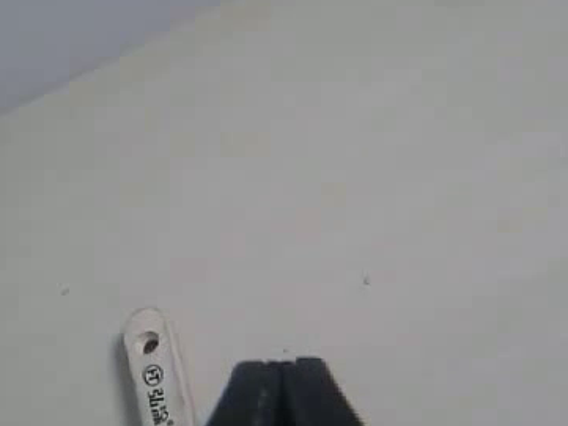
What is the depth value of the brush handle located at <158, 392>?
Approx. 0.378 m
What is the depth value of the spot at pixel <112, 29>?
Approx. 0.573 m
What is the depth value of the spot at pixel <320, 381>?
Approx. 0.118 m
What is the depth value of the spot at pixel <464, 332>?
Approx. 0.349 m
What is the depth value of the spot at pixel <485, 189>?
Approx. 0.396 m
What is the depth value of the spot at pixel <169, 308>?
Approx. 0.414 m
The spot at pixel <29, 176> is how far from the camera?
Approx. 0.531 m
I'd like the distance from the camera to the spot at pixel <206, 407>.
Approx. 0.368 m
